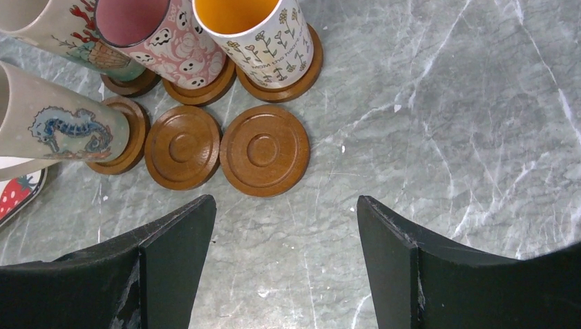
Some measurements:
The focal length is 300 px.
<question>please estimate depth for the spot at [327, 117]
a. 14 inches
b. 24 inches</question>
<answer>a</answer>
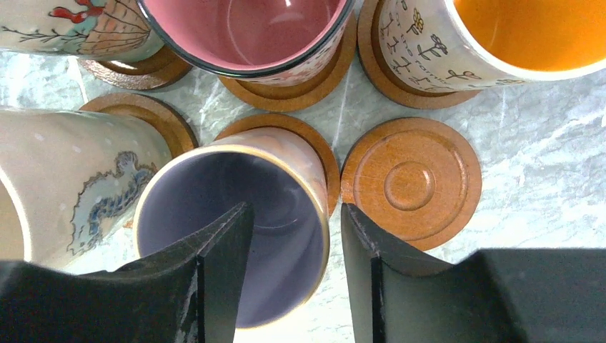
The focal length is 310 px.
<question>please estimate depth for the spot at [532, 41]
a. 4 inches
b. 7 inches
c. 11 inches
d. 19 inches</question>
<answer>b</answer>
